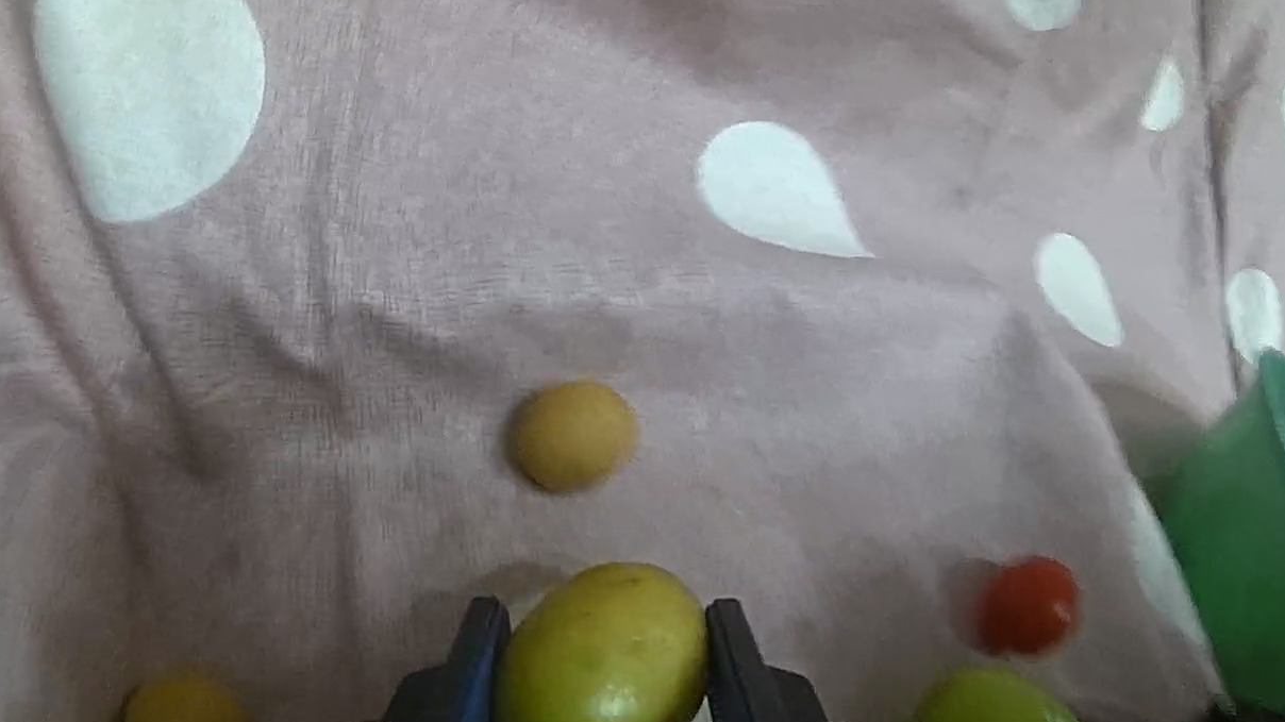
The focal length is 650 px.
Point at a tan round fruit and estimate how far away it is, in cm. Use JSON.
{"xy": [572, 436], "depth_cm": 14.2}
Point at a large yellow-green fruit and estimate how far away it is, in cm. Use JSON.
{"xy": [602, 681], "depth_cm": 9.3}
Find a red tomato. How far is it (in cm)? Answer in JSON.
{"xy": [1028, 619], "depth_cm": 14.3}
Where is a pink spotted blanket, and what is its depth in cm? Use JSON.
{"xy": [506, 133], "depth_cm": 15.4}
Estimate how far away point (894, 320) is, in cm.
18.1
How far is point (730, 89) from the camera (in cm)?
19.1
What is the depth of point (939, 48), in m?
0.192
